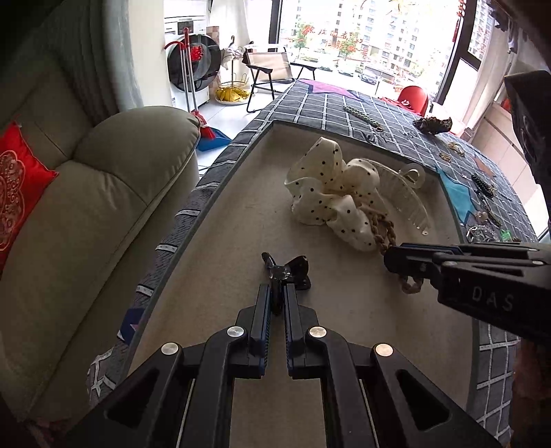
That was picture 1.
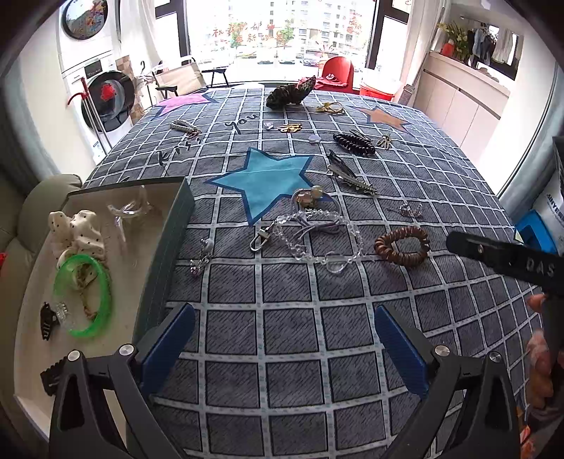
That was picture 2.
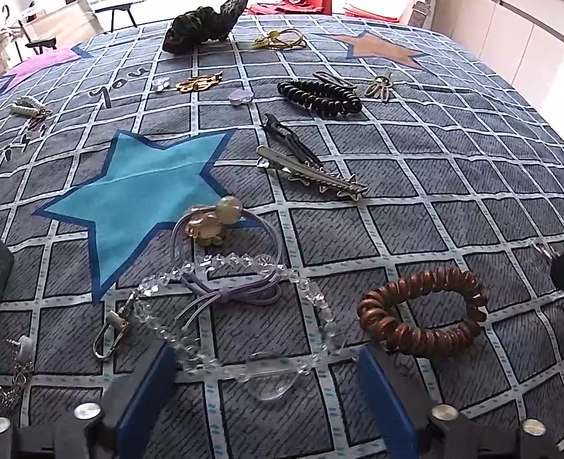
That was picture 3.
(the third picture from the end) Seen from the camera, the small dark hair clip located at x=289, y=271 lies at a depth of 0.131 meters.
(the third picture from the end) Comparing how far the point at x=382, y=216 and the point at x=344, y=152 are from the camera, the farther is the point at x=344, y=152.
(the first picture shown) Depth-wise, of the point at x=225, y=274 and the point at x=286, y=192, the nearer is the point at x=225, y=274.
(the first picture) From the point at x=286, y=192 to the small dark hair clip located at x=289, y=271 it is 0.085 meters.
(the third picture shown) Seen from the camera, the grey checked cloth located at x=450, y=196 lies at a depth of 0.186 meters.
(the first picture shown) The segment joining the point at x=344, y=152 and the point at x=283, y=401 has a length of 0.229 meters.
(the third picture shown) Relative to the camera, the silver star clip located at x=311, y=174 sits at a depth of 0.179 meters.
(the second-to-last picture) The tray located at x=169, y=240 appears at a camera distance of 0.161 meters.
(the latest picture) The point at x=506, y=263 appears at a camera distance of 0.158 meters.
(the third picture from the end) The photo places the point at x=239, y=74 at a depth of 1.555 meters.
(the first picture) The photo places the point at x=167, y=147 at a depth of 0.368 meters.
